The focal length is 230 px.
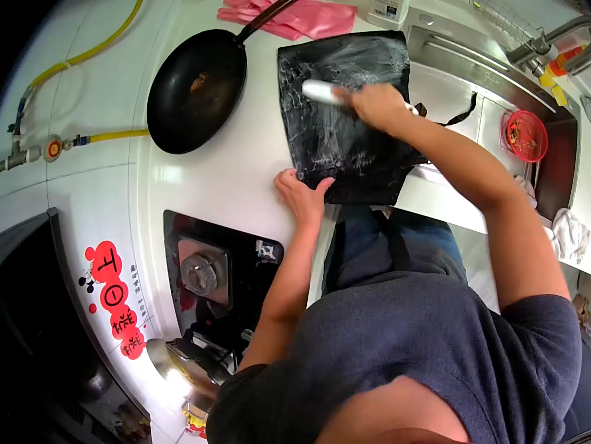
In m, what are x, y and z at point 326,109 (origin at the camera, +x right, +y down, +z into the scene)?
(0.061, -0.240, 0.438)

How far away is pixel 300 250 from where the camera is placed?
421 mm

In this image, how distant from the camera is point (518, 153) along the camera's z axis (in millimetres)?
449

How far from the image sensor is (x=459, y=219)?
40.3 cm

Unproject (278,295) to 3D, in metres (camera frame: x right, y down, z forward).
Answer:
(-0.033, 0.133, 0.398)

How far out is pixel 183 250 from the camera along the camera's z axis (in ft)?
2.068

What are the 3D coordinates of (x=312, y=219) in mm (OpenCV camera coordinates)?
(33, -5, 431)

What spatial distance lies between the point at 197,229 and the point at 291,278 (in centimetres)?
71.7

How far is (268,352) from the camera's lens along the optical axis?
10.97 inches

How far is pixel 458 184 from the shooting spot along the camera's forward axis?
25.6 cm

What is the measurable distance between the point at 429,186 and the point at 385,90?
0.742 feet

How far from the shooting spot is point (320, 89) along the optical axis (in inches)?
15.64

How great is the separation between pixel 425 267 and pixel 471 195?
0.470 ft

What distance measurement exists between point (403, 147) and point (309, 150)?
196 mm

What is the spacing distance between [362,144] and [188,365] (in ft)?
3.208

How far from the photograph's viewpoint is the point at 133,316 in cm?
64.2

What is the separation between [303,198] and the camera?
43.8cm

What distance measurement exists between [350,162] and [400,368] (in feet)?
1.260
